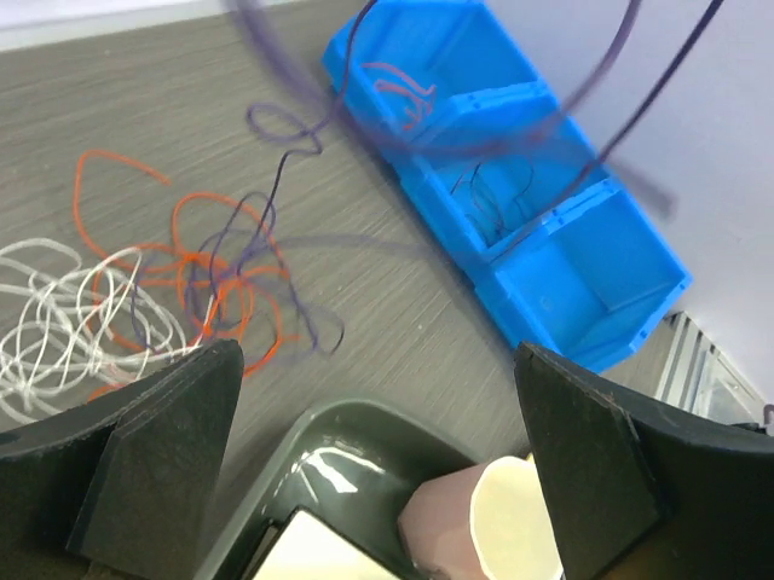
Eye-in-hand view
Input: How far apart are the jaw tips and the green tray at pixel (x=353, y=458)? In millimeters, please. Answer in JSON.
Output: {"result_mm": 260}
